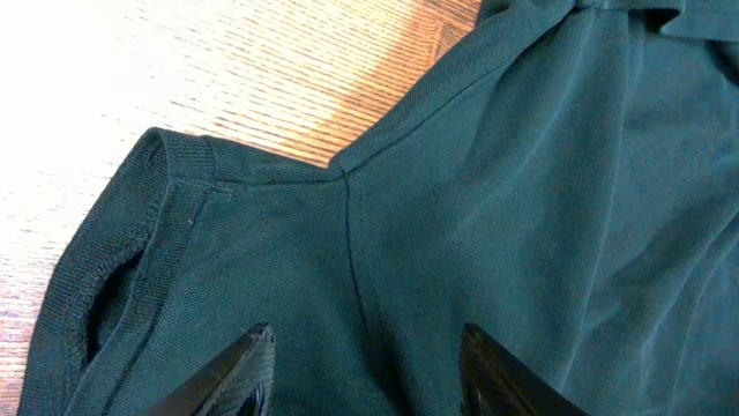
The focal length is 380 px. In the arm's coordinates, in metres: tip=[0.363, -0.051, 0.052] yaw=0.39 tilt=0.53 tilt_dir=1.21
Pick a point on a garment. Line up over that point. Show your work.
Garment: pixel (522, 212)
Going straight down, the gripper lands at: (311, 280)
Error right in the image ≈ 0.106 m
Error up in the image ≈ 0.026 m
Image right, in the arm's axes = (cos(yaw), sin(yaw)) = (cos(0.39), sin(0.39)) = (0.925, 0.380)
Image up, in the arm's axes = (-sin(yaw), cos(yaw)) = (-0.380, 0.925)
Move = error right × image right + error up × image up = 0.106 × (0.925, 0.380) + 0.026 × (-0.380, 0.925) = (0.088, 0.064) m
Target = tip + move = (0.363, -0.051) + (0.088, 0.064) = (0.451, 0.013) m
Distance to move = √(0.088² + 0.064²) = 0.109 m
Lined up before moving (within 0.02 m)? 0.109 ≥ 0.02, so no
